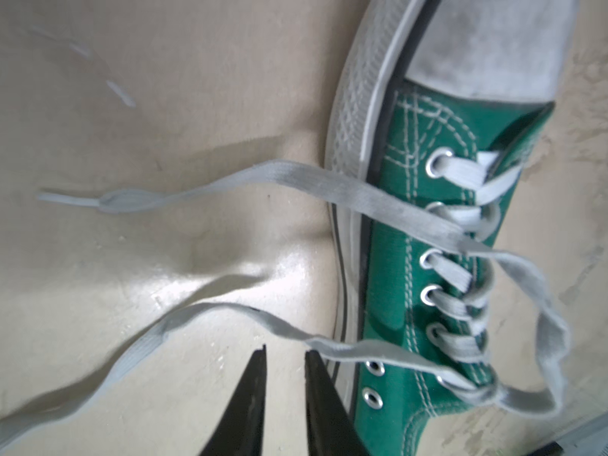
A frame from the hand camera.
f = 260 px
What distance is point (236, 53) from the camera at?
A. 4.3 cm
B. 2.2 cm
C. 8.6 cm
C
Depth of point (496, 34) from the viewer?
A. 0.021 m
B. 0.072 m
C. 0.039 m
B
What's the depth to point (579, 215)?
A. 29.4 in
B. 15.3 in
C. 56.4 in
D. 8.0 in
D
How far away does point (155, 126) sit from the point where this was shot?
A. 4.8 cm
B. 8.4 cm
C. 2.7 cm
B
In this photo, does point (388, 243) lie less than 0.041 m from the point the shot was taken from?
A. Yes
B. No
B
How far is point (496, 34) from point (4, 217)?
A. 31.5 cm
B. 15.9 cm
B
